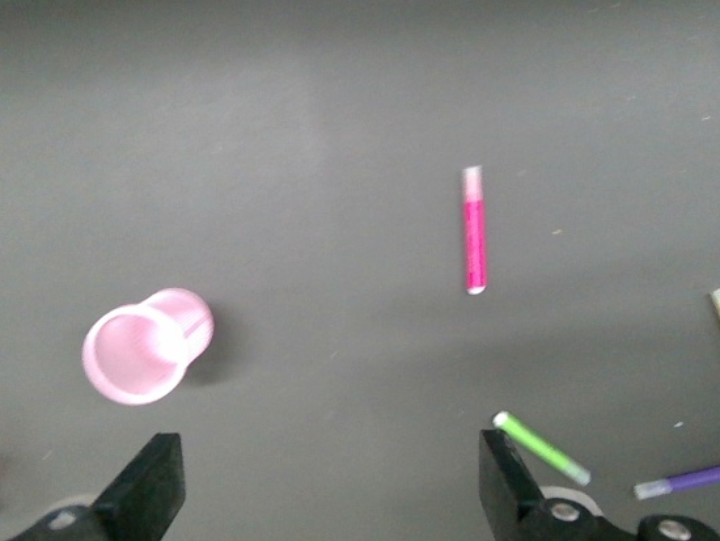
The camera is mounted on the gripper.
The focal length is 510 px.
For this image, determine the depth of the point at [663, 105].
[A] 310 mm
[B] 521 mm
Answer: B
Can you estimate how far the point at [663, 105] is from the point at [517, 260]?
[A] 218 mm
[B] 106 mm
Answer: A
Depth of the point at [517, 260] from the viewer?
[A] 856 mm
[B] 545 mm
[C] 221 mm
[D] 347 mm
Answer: B
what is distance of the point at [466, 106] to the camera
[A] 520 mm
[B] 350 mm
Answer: A
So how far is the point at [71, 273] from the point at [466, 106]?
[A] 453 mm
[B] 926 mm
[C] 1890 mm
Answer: A
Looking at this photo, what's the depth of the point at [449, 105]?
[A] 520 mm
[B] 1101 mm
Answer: A
